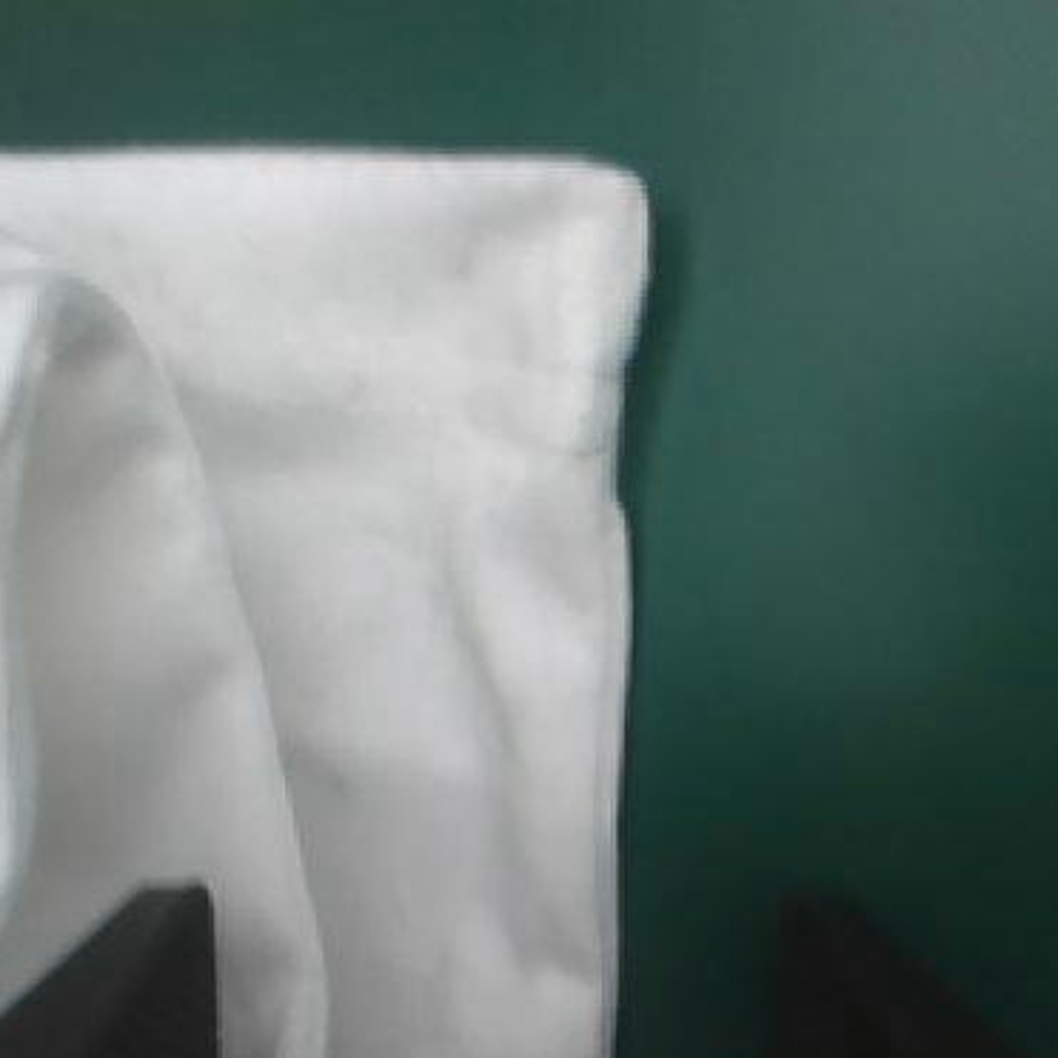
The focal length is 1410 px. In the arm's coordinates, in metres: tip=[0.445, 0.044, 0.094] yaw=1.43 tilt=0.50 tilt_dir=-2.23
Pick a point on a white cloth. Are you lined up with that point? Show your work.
White cloth: pixel (132, 614)
Spot straight below the gripper: (538, 949)
Error right in the image ≈ -0.033 m
Error up in the image ≈ 0.032 m
Image right, in the arm's axes = (cos(yaw), sin(yaw)) = (cos(1.43), sin(1.43)) = (0.140, 0.990)
Image up, in the arm's axes = (-sin(yaw), cos(yaw)) = (-0.990, 0.140)
Move = error right * image right + error up * image up = -0.033 * (0.140, 0.990) + 0.032 * (-0.990, 0.140) = (-0.036, -0.028) m
Target = tip + move = (0.445, 0.044) + (-0.036, -0.028) = (0.409, 0.016) m
Length of the move = sqrt((-0.036)^2 + (-0.028)^2) = 0.046 m
Lined up (within 0.02 m)? 0.046 >= 0.02, so no
